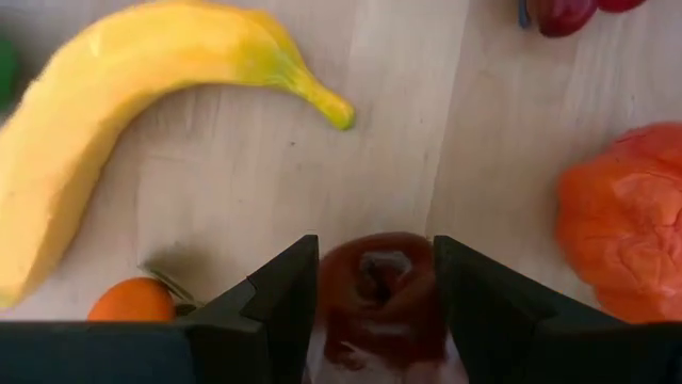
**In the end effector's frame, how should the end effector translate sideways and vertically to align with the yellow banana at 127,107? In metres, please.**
0.093 metres to the left; 0.042 metres up

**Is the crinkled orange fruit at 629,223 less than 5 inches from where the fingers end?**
yes

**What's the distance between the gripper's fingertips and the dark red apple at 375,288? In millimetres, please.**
11 millimetres

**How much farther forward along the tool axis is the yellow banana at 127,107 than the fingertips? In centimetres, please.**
3.7 centimetres

